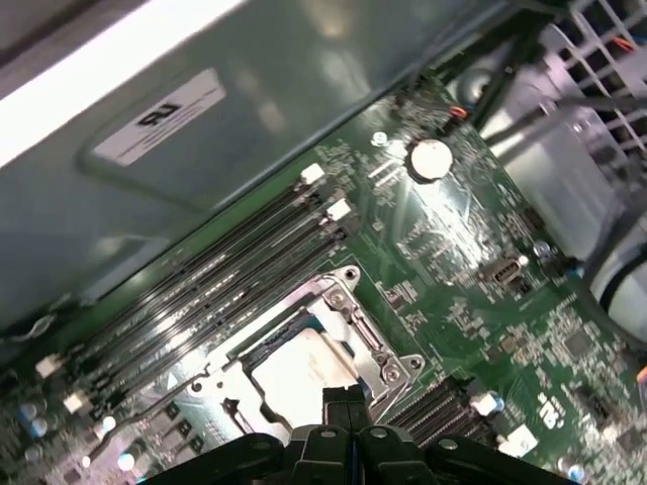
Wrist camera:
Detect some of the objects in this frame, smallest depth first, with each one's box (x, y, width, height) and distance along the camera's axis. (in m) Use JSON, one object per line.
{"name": "black cable", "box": [582, 190, 65, 96], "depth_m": 0.154}
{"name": "black RAM slot", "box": [73, 206, 237, 170], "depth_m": 0.193}
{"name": "black cable", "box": [573, 281, 74, 70], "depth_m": 0.197}
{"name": "black RAM slot", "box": [413, 408, 58, 37], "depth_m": 0.197}
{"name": "black RAM slot", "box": [408, 401, 57, 43], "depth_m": 0.197}
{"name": "black RAM slot", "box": [443, 418, 35, 20], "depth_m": 0.198}
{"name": "green motherboard", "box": [0, 81, 647, 404], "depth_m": 0.203}
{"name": "black cable", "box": [556, 97, 91, 13], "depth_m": 0.204}
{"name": "black cable", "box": [468, 15, 82, 116], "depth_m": 0.210}
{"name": "black cable", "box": [599, 245, 48, 67], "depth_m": 0.214}
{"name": "black cable", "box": [434, 11, 102, 73], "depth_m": 0.219}
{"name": "black cable", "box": [484, 107, 62, 40], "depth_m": 0.222}

